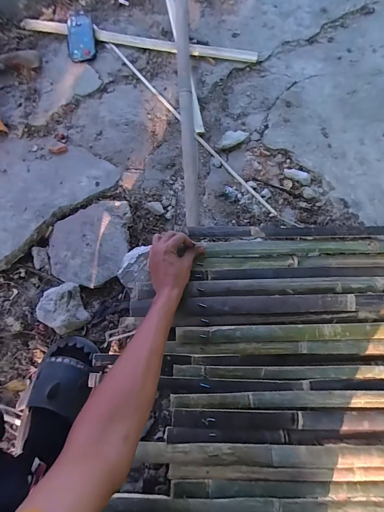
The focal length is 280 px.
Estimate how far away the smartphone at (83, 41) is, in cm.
89.2
